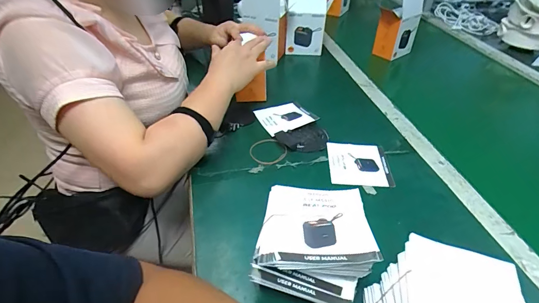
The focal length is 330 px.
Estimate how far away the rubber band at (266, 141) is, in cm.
59.1
